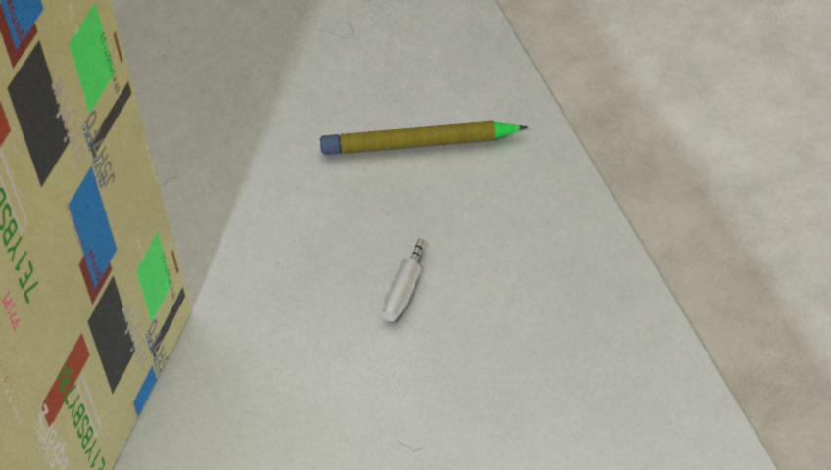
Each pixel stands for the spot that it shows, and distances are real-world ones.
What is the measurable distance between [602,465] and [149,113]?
0.854ft

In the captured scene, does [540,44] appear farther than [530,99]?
Yes

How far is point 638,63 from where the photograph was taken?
160.2 cm

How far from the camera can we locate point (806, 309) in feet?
4.546

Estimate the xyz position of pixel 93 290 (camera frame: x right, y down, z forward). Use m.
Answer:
(-0.106, 0.018, 0.531)

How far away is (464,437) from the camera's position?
1.887 feet

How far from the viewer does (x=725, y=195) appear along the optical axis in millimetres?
1478

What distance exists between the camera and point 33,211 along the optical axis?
480 mm

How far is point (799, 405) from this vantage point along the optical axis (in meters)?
1.321

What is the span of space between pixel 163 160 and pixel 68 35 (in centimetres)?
19.8

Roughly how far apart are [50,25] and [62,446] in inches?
5.72

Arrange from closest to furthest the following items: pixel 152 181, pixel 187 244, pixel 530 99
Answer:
pixel 152 181
pixel 187 244
pixel 530 99

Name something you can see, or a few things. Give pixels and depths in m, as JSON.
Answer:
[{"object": "pen", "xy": [415, 136], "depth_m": 0.667}]

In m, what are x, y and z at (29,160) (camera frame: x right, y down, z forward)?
(-0.113, -0.022, 0.472)

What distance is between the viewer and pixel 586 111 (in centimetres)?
156.1

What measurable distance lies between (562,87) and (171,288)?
1.029 meters

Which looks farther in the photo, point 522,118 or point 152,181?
point 522,118

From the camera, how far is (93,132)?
509 millimetres
